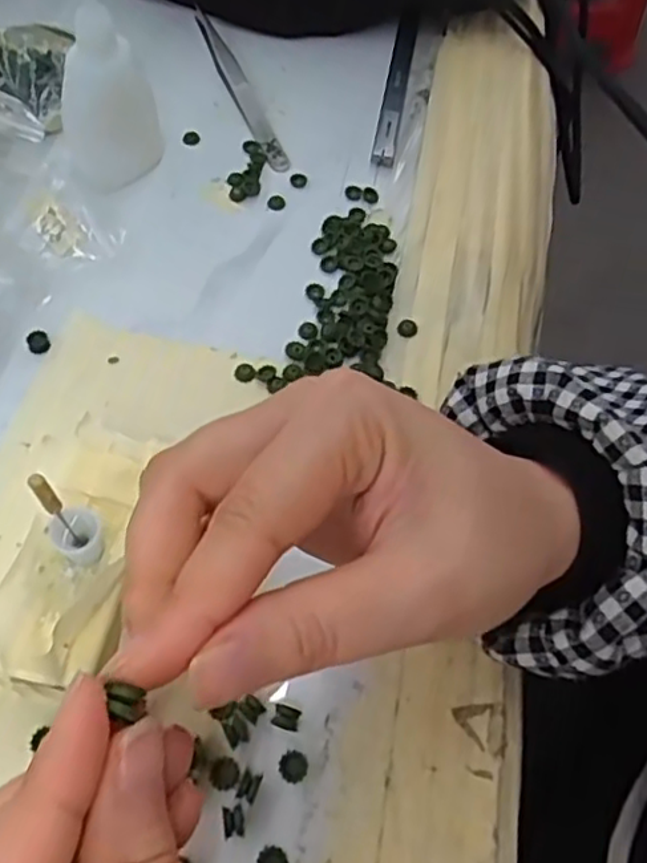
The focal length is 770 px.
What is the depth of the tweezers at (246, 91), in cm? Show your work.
Edges: (197, 9), (284, 171)
Real size parallel to the image plane ≈ 9.7 cm
Apparent size = √((284 - 197)² + (171 - 9)²) = 184 px
Distance = focal length · real size / apparent size = 770 · 9.7 / 184 = 40.6 cm
